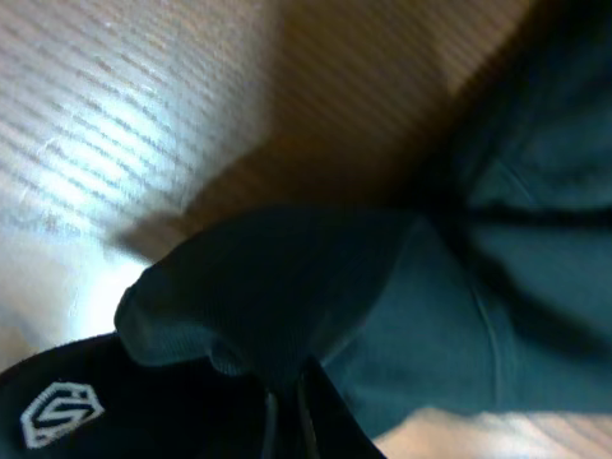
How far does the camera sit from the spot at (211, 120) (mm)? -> around 142 millimeters
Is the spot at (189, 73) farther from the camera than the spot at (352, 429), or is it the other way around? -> the spot at (189, 73)
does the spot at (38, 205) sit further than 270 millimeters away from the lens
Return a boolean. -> false
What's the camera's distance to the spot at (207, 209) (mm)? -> around 156 millimeters
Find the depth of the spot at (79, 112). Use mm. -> around 135 millimeters
